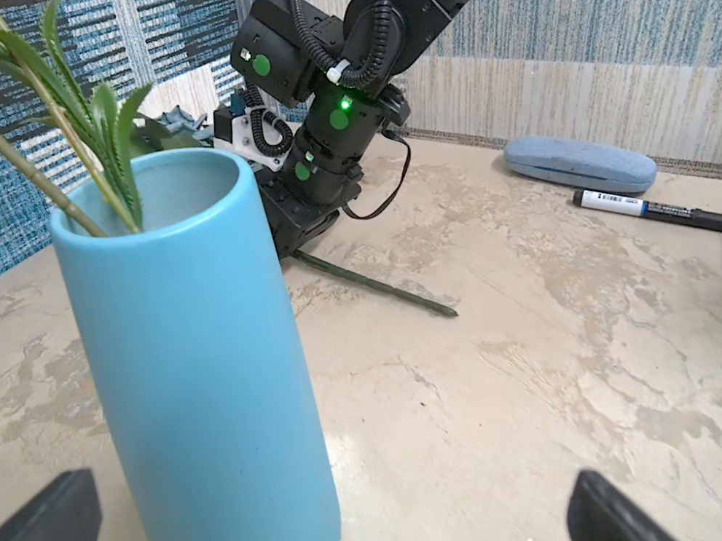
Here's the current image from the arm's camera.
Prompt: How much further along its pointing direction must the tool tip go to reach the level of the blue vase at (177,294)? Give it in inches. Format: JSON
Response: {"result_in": 2.7}

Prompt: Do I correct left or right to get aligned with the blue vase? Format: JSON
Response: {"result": "left"}

